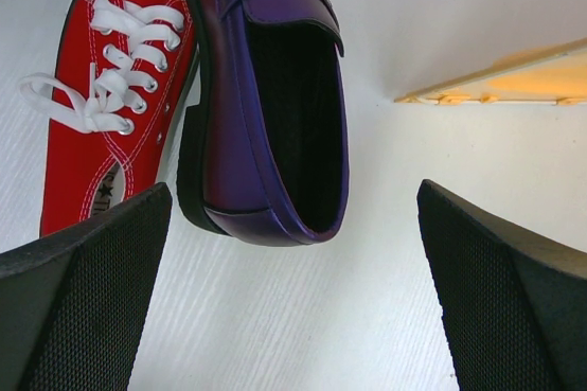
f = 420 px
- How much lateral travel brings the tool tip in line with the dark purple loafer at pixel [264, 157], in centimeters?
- 1.4 centimeters left, approximately.
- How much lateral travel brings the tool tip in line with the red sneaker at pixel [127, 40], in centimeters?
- 10.3 centimeters left, approximately.
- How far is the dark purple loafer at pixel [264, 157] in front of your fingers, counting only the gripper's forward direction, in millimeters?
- About 46 millimeters along the axis.
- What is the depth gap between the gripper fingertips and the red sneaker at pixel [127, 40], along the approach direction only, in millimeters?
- 132 millimeters from the fingertips.
